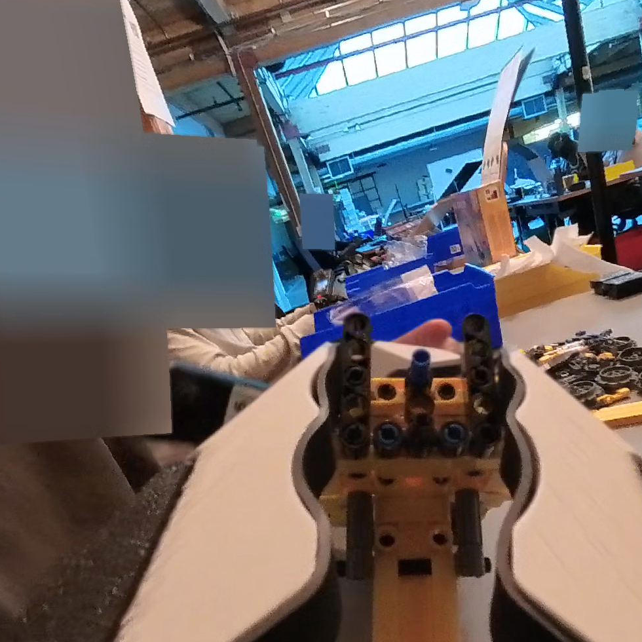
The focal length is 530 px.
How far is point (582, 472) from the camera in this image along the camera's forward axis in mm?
81

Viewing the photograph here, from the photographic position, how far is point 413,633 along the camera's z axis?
0.130 m

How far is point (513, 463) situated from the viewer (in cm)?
9.8

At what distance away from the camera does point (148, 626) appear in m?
0.066

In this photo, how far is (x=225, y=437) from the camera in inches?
4.02

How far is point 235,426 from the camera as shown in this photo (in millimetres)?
105

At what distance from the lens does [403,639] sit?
0.129 metres

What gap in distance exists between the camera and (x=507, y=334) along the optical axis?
0.773 meters
